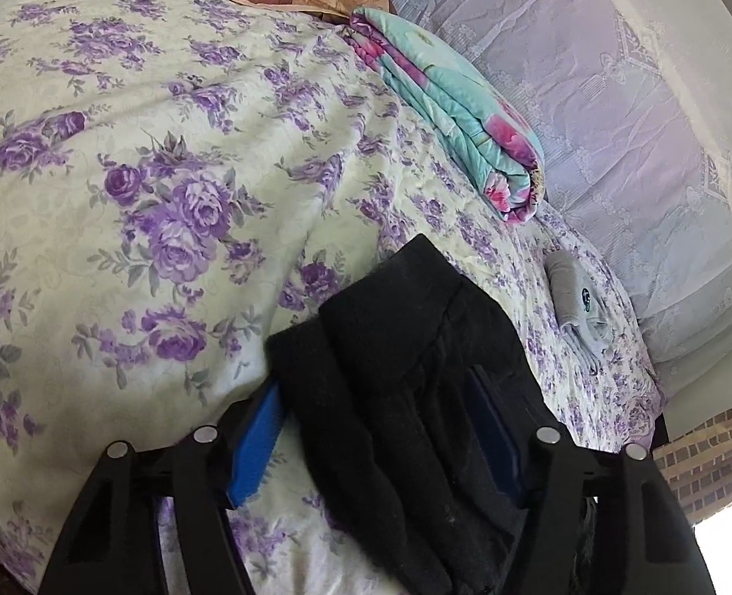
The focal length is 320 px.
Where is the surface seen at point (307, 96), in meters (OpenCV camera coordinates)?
(-0.048, -0.159, 0.218)

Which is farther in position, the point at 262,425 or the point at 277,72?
the point at 277,72

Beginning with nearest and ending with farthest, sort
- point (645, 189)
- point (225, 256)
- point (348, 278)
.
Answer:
point (225, 256) < point (348, 278) < point (645, 189)

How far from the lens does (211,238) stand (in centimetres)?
11.4

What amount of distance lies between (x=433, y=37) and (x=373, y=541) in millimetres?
713

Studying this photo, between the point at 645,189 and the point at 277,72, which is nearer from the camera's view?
the point at 277,72

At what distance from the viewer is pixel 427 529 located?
3.76 inches

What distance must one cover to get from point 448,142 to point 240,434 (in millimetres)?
491

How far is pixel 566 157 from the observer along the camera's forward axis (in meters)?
0.686

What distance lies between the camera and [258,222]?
0.135 m

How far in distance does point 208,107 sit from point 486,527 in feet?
0.804

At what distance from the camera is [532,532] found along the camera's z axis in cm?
4.4

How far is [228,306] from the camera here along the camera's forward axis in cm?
10.2

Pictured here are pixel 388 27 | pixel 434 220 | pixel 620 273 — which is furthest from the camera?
pixel 620 273

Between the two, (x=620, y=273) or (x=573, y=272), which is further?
(x=620, y=273)

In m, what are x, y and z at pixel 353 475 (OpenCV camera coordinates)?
(-0.004, 0.058, 0.094)

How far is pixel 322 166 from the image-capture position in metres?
0.171

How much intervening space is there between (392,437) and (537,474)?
0.163ft

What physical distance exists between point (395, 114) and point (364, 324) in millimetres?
299

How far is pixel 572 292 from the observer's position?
1.714 ft

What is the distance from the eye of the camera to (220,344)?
0.091 m

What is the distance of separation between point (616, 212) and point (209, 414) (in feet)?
3.276

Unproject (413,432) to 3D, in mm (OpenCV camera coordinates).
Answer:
(16, 46, 102)
